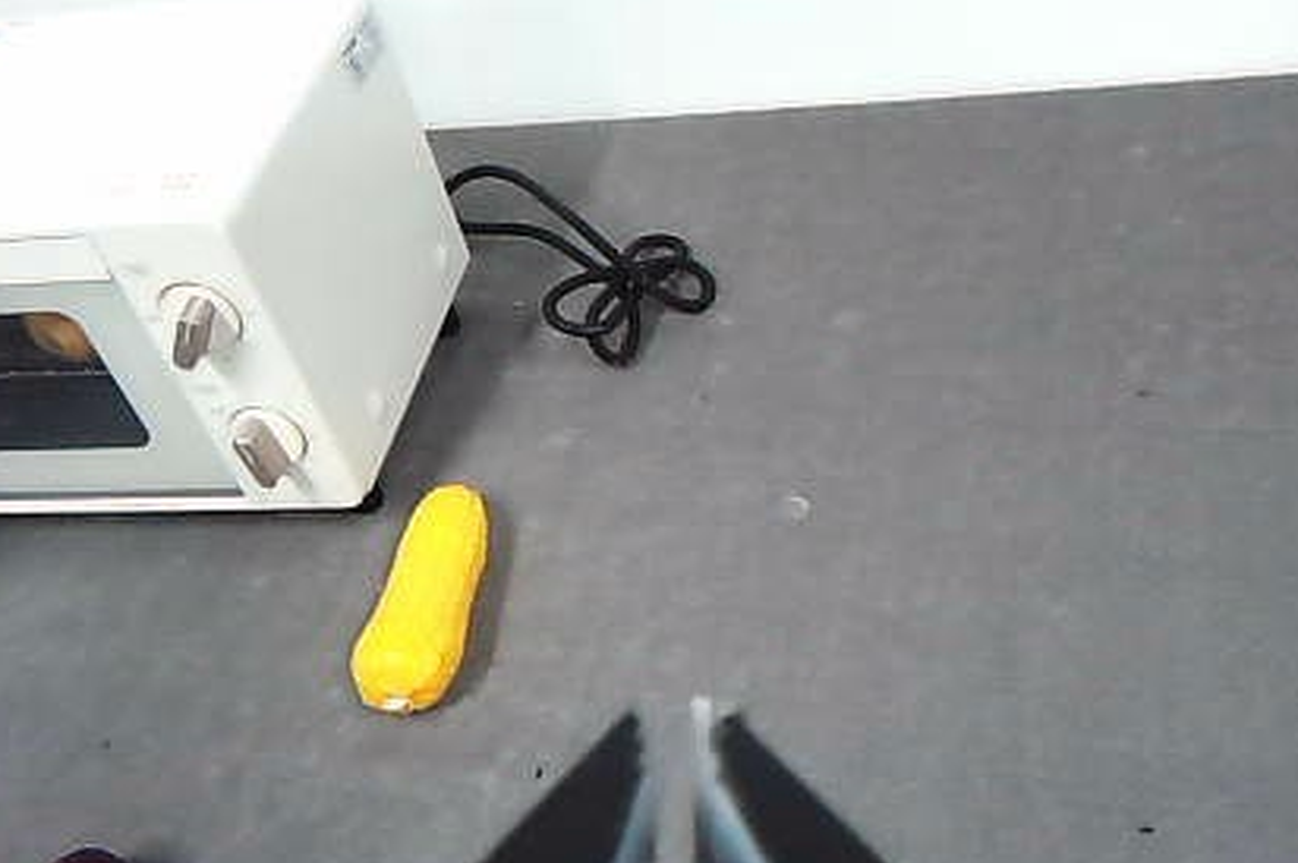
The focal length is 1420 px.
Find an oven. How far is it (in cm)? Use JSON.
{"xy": [70, 162], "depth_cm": 63.5}
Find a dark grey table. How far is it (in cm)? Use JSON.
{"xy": [1170, 417], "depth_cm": 68.7}
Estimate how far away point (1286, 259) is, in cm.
75.1
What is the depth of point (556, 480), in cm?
73.6
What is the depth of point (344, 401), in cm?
68.6
